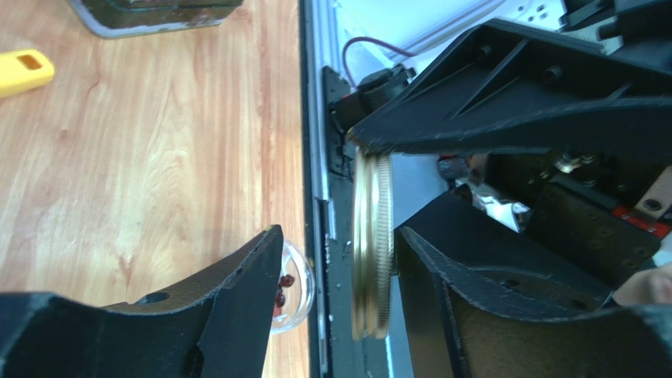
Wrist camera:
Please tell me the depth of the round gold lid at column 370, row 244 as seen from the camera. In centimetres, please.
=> 11.0 cm.
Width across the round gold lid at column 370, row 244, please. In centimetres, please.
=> 1.3 cm.
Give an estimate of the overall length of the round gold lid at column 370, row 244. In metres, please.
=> 0.064 m.
